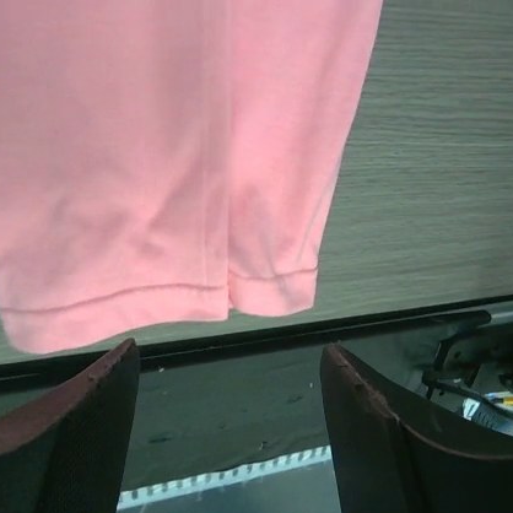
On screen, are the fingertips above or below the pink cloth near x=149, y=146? below
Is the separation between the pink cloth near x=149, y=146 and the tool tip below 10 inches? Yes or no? yes
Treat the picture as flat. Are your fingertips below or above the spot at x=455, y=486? above
